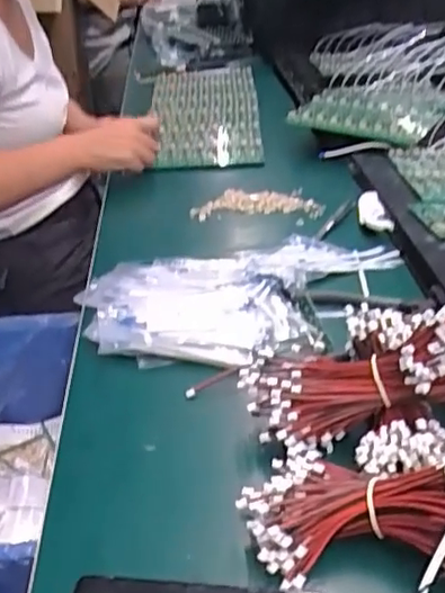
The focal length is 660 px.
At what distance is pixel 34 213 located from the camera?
101.3cm

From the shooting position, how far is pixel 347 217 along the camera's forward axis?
788mm

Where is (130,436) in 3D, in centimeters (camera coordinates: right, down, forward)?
(-7.4, 11.1, 51.3)

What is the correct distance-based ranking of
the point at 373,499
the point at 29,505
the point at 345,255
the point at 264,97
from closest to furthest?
the point at 373,499
the point at 345,255
the point at 29,505
the point at 264,97

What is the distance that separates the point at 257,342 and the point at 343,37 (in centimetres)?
86.9

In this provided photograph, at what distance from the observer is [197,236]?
80.8cm

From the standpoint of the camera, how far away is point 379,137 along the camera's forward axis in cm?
89.7

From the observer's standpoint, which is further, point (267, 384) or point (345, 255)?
point (345, 255)

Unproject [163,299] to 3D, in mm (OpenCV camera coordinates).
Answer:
(-56, 4, 631)

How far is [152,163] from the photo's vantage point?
3.038ft

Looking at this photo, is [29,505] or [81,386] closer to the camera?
[81,386]

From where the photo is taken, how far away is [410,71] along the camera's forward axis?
1098 millimetres

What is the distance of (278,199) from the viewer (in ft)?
2.740

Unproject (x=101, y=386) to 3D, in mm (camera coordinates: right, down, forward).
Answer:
(-104, 78, 561)

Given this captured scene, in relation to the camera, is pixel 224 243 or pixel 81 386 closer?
pixel 81 386

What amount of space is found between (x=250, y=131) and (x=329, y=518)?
739 mm

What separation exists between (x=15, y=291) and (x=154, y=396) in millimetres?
569

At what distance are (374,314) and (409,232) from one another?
224mm

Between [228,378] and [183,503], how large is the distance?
5.07 inches

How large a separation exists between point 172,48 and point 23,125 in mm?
546

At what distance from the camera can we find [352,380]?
18.60 inches

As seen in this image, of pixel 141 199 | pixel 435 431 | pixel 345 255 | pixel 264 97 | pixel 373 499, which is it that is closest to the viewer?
pixel 373 499

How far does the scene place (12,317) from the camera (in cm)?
88.4
